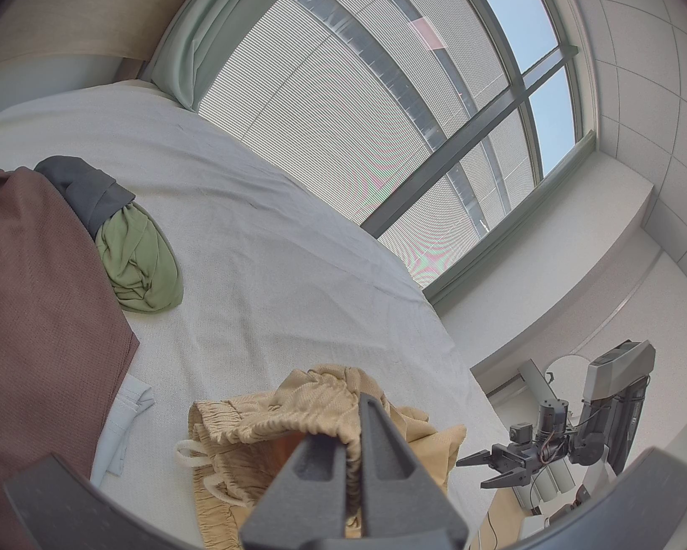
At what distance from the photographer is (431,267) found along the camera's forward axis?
1.939m

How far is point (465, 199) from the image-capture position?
1.534 m

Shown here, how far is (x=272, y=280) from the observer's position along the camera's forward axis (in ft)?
1.271

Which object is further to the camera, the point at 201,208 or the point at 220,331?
the point at 201,208

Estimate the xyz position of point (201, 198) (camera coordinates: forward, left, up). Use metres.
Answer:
(0.382, 0.286, 0.157)

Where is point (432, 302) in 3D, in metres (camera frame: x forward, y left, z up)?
(2.060, -0.889, -0.268)

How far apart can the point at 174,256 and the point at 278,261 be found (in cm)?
22.1

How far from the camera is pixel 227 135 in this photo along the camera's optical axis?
31.52 inches

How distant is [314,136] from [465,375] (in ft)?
4.642

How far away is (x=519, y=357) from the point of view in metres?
1.835

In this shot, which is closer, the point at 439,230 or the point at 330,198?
the point at 330,198

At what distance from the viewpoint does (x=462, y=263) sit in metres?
1.867

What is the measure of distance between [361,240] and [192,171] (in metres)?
0.849

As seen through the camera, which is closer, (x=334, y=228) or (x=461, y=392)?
(x=461, y=392)

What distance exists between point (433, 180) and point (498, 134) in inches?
26.76

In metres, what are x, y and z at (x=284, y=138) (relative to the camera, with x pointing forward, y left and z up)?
(1.009, 0.310, 0.709)

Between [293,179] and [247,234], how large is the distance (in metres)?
0.730

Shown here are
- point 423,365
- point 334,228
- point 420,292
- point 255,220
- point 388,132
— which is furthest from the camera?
point 420,292

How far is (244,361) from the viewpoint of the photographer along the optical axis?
0.792 ft

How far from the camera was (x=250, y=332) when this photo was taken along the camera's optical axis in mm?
278

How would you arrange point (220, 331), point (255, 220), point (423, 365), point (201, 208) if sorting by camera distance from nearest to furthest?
1. point (220, 331)
2. point (201, 208)
3. point (255, 220)
4. point (423, 365)

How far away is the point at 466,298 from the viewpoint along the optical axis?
6.272ft

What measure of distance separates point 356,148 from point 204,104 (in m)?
0.837
